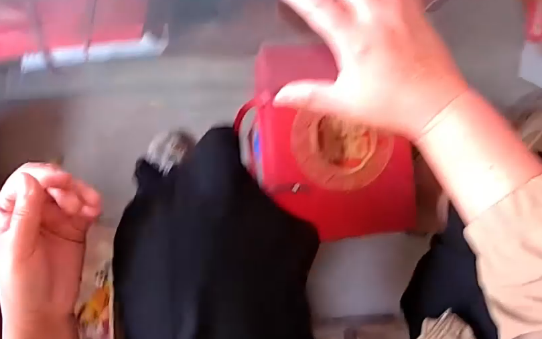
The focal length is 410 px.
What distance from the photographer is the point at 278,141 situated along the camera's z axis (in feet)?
1.692

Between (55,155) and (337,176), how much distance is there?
0.572 meters

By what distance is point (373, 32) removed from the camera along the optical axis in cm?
27.8

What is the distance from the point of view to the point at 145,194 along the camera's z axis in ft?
1.050

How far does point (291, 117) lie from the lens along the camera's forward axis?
0.519 meters

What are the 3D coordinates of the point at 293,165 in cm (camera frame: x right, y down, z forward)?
(2.8, -0.5, 51.6)

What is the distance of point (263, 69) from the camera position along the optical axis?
538mm

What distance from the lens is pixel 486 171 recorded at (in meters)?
0.259

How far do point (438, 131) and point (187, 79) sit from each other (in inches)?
24.12

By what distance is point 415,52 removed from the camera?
0.907 feet

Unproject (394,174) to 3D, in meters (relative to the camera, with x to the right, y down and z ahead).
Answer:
(0.164, 0.006, 0.535)

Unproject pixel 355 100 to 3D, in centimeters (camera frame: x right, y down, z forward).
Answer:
(6.3, -5.3, 30.5)

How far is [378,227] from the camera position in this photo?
542 mm

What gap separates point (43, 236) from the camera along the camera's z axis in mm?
281
